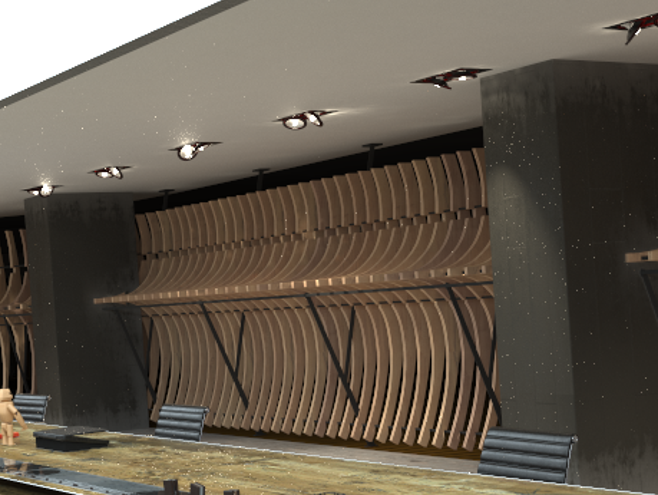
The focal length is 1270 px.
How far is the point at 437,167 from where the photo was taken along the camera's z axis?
11.0 meters

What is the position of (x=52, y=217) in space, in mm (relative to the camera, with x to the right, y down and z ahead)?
(-3118, -348, 14165)

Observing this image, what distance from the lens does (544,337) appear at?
8269 mm

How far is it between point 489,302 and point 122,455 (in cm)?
519

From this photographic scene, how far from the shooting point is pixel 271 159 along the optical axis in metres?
12.6

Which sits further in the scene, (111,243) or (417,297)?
(111,243)

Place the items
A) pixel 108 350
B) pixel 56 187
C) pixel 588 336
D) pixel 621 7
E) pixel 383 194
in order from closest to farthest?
pixel 621 7 → pixel 588 336 → pixel 383 194 → pixel 56 187 → pixel 108 350

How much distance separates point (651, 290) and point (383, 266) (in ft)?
10.3

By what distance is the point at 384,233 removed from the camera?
454 inches

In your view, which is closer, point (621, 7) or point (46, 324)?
point (621, 7)

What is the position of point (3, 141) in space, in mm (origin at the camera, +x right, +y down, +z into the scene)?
(-2500, -824, 9639)

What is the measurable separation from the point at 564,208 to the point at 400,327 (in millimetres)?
3447

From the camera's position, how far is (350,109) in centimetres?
960

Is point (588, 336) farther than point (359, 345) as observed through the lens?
No

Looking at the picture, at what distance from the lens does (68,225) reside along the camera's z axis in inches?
562

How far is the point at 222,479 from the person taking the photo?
4.84 metres

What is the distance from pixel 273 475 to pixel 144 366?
10.1 metres

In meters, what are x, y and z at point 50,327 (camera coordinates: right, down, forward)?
(-3.15, 0.91, 14.19)

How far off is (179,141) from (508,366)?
3.57 m

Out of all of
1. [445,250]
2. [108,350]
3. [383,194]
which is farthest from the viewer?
[108,350]

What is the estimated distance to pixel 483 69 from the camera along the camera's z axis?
8.30 m

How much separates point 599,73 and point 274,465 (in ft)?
13.9

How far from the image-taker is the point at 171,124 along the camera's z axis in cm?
952
